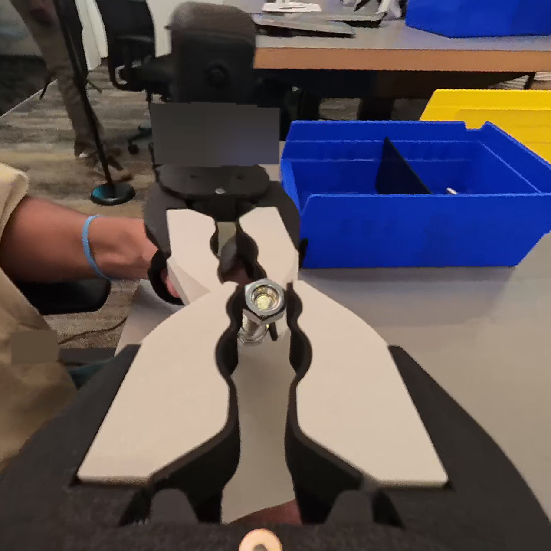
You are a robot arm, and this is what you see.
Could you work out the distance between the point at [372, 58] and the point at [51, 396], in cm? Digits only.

72.9

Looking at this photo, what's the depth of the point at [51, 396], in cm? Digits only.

34.4

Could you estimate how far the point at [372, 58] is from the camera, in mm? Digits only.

676

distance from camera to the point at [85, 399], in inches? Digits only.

2.9

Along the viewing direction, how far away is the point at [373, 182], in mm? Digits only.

566

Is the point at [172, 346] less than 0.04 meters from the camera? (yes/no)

No

